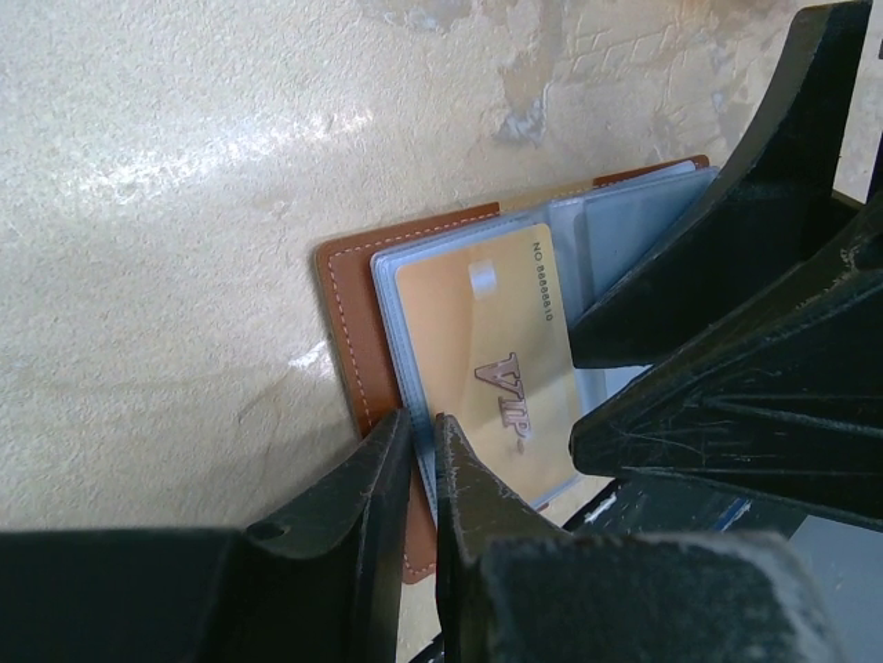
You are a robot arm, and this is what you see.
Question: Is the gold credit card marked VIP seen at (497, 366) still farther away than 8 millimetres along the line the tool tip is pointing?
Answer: yes

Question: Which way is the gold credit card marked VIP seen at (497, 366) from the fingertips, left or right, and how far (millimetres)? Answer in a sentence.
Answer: To line the gripper up with the gold credit card marked VIP seen at (497, 366), it needs to move 22 millimetres right.

